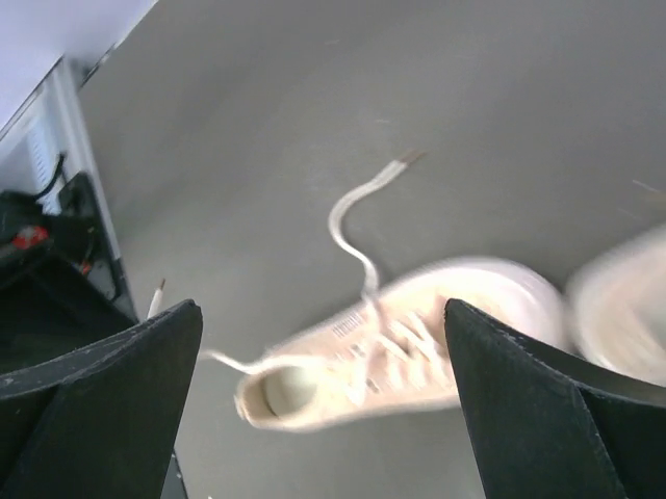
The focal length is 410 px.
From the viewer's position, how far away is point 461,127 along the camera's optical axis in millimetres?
334

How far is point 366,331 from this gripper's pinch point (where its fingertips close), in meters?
0.153

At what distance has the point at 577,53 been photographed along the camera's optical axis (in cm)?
29.8

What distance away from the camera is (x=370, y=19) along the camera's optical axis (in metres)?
0.382

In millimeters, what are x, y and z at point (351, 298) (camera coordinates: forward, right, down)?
(369, 16, 41)

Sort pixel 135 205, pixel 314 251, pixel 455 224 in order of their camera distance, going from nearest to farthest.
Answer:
1. pixel 455 224
2. pixel 314 251
3. pixel 135 205

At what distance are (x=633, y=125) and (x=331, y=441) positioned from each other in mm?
344

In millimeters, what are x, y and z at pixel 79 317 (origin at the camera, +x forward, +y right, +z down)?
(241, -151, 39)

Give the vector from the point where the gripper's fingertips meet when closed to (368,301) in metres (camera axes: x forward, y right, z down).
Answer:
(0.164, 0.031, 0.017)

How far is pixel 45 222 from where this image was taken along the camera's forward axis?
0.491m

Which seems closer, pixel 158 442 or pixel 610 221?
pixel 158 442

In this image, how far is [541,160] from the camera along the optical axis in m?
0.304

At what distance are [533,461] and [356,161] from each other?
1.045 ft

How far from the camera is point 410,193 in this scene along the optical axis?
1.149ft

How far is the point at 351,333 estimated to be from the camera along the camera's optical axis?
0.974ft

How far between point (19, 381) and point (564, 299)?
30.5 centimetres

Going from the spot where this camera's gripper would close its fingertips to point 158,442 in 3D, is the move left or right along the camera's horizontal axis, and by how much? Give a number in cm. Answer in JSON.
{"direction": "left", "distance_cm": 4.4}

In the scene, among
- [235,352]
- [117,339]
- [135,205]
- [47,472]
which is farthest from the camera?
[135,205]

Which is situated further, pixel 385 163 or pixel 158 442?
pixel 385 163

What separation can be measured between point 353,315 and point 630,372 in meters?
0.174

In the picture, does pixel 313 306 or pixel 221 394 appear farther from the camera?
pixel 221 394

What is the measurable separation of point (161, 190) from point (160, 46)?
194 millimetres

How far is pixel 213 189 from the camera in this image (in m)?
0.460

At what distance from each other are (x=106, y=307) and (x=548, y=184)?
0.319 m

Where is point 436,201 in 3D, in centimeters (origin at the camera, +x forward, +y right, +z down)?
(33.9, 8.6, -4.3)

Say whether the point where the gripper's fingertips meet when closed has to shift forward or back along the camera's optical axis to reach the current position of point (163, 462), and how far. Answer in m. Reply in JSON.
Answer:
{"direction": "back", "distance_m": 0.034}

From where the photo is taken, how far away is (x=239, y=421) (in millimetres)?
417
